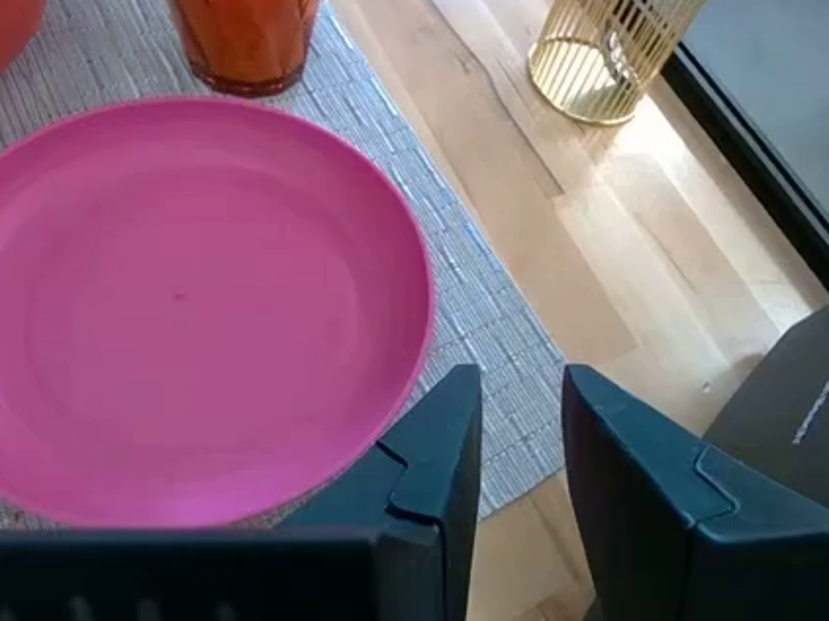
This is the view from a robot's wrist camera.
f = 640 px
- What's the forward offset of the plate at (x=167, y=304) from the fingertips along the tool axis (cm)? No need to be exact.
- The approach-axis offset between the TCP and the plate is 15 centimetres.
- Before grasping the plate, does the gripper need to go left?
- Yes.
